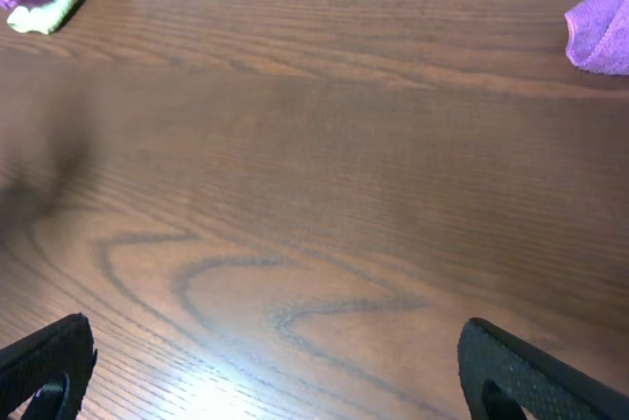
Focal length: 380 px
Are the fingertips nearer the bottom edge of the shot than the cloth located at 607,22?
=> Yes.
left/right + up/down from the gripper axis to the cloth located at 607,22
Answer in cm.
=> It's 24 cm right and 8 cm up.
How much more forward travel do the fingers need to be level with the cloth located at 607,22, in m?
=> The cloth located at 607,22 is 0.23 m ahead.
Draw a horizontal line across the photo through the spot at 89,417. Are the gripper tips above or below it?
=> The gripper tips appear above the spot at 89,417 in the photo.
